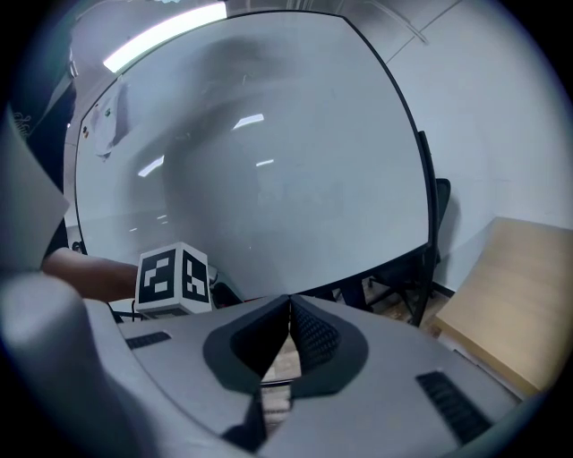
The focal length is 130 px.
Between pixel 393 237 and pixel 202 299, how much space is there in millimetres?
379

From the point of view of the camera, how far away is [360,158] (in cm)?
23.4

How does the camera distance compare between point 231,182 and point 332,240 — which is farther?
point 332,240

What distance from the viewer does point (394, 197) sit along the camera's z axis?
0.837ft

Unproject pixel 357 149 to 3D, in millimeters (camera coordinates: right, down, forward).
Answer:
(140, -158, 230)

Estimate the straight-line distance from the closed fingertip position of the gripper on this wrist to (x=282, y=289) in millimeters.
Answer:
175

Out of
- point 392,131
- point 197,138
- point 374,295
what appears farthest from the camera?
point 374,295

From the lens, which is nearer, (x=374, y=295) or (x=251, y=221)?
(x=251, y=221)

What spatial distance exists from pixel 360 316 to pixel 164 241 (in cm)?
34.8

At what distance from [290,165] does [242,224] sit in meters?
0.136

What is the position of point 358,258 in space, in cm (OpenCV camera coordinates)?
(15.3, 6.4, 27.0)

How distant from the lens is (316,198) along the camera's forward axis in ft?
0.789

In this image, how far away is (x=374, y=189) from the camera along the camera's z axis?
9.75 inches

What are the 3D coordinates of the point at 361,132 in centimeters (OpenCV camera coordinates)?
(15.1, -19.9, 22.4)

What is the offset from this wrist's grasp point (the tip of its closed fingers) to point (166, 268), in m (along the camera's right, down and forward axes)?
(-0.120, -0.011, 0.003)

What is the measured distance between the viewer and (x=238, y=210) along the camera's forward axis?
0.232 meters

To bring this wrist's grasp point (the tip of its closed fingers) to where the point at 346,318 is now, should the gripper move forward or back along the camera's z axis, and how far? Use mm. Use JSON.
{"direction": "back", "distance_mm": 46}

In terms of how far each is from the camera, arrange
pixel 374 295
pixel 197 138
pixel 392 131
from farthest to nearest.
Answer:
pixel 374 295 → pixel 392 131 → pixel 197 138

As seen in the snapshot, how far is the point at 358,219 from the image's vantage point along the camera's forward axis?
255 mm

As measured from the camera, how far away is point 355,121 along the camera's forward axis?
219 mm

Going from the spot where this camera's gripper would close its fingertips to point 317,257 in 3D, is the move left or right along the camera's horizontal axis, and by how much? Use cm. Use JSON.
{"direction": "right", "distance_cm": 6.5}

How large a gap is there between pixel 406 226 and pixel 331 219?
21.3cm

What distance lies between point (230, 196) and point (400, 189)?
0.367 m

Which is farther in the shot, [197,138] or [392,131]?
[392,131]

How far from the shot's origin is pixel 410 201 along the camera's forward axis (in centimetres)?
26.1

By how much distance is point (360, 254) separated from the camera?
0.269 meters

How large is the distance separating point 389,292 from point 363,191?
3.875 feet
